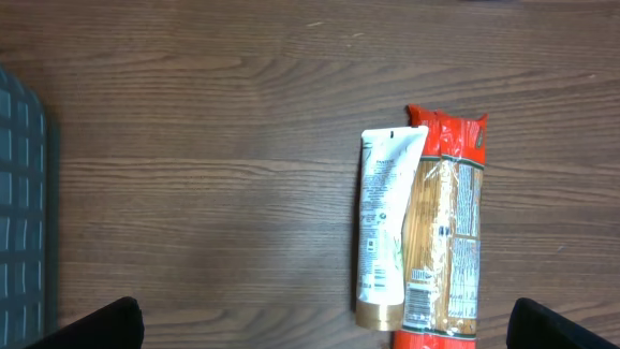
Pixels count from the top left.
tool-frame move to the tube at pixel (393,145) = Right: 8 cm, down: 5 cm and forward: 29 cm.
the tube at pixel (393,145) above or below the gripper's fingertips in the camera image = Above.
